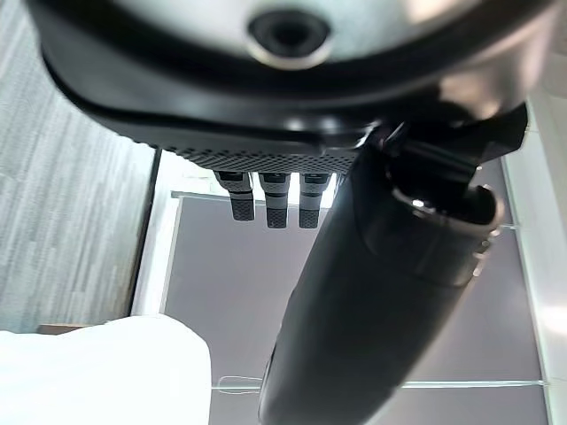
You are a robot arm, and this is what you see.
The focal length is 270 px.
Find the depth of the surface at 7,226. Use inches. 31.6
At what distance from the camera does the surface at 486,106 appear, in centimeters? 5.2
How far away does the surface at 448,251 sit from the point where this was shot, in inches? 2.4
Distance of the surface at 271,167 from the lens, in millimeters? 98
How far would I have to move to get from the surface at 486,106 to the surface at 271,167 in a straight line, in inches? 2.6
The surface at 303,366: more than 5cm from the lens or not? yes
